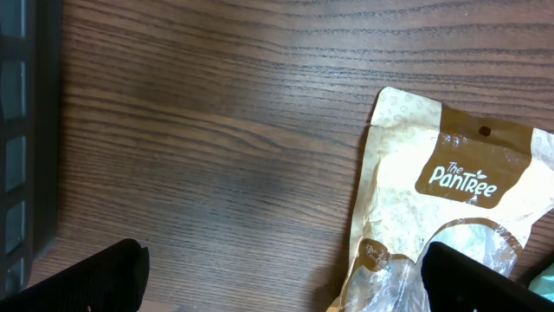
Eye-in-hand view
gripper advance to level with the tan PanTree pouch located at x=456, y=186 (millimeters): 96
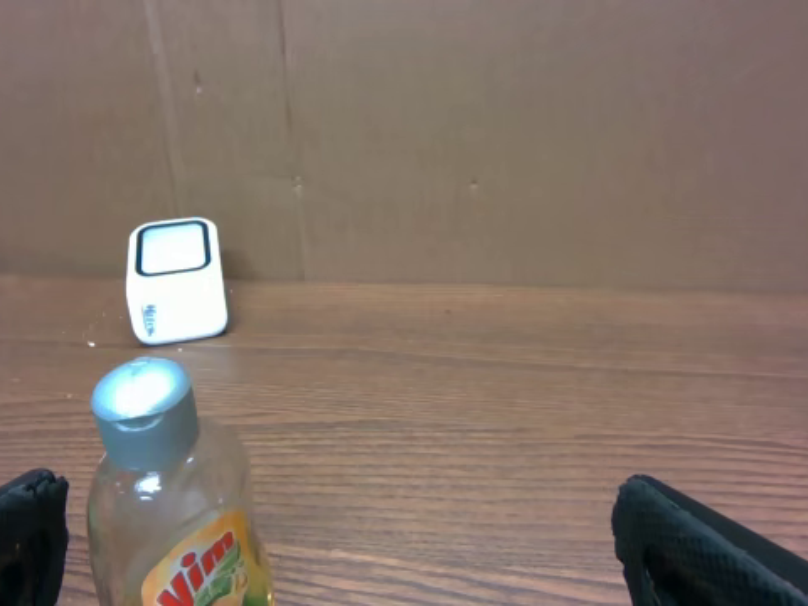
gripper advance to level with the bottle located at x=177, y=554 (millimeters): 55
